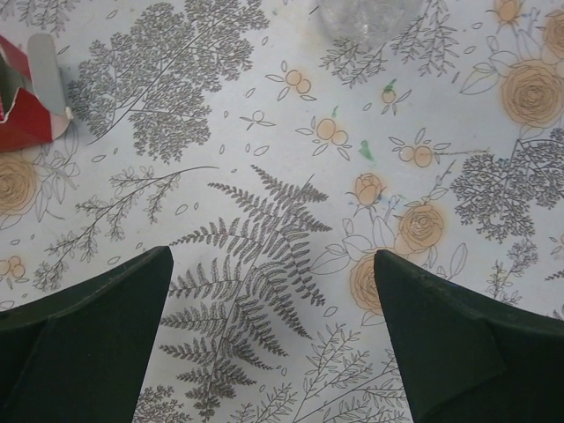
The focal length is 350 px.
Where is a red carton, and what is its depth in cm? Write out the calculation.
Location: (36, 116)
Edge pixels: (36, 34), (36, 144)
Apparent span = 144 - 34 = 110 px
Real span ~ 6.0 cm
Depth = focal length * real span / apparent span = 350 * 6.0 / 110 = 19.1 cm
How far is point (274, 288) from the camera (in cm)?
20.8
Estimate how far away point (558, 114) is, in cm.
20.8
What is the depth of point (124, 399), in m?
0.110
